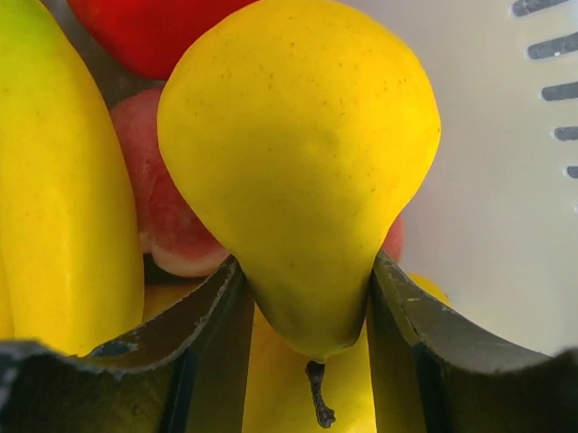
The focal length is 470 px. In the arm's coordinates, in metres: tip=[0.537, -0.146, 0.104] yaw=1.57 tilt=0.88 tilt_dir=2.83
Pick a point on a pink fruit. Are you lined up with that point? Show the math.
Pink fruit: pixel (187, 251)
Spot straight below the gripper: (310, 257)
Gap right in the image ≈ -0.036 m
Gap up in the image ≈ 0.002 m
Image right, in the arm's axes = (cos(yaw), sin(yaw)) = (cos(1.57), sin(1.57)) = (0.001, 1.000)
Image up, in the arm's axes = (-sin(yaw), cos(yaw)) = (-1.000, 0.001)
Move = gap right × image right + gap up × image up = -0.036 × (0.001, 1.000) + 0.002 × (-1.000, 0.001) = (-0.002, -0.036) m
Target = tip + move = (0.537, -0.146) + (-0.002, -0.036) = (0.535, -0.182) m
Distance to move = √((-0.002)² + (-0.036)²) = 0.036 m
Lined up (within 0.02 m)? 0.036 ≥ 0.02, so no
